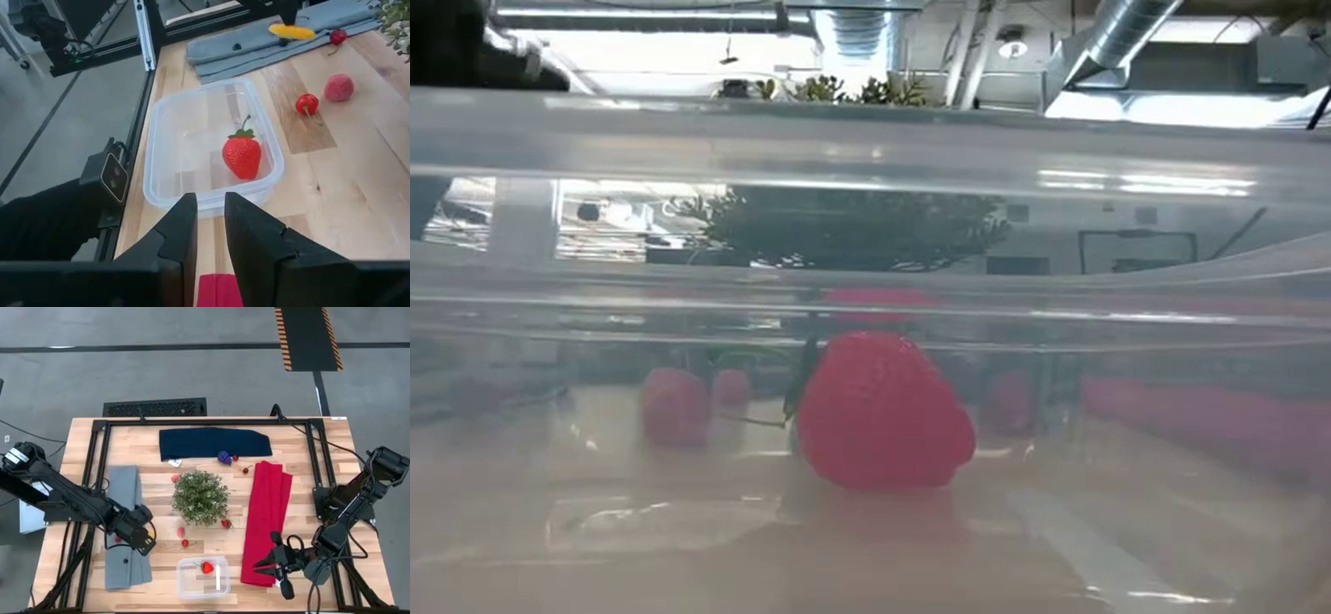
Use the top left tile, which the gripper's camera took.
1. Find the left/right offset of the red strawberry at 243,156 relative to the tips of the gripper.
1.8 inches right.
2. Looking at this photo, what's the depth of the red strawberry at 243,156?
About 10.5 inches.
